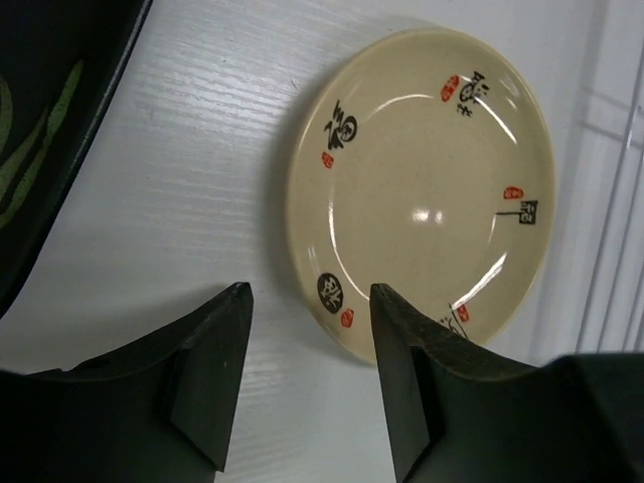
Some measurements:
distance camera point (595, 274)
Answer:
26 cm
As seen in the photo, which lies farther from the camera: point (346, 434) or point (328, 101)?
Answer:
point (346, 434)
From where the camera sits, does point (209, 450) lie nearer than point (374, 43)? Yes or no?
Answer:
yes
Let me know the depth of point (82, 351).
Answer:
13 cm
Let me know whether point (361, 43) is farther from the camera than 30 cm. Yes or no?
Answer:
no
How much distance lies between point (82, 351) and point (346, 434), point to point?
Answer:
12 cm
Point (374, 43) and point (595, 274): distance?
Answer:
22 cm
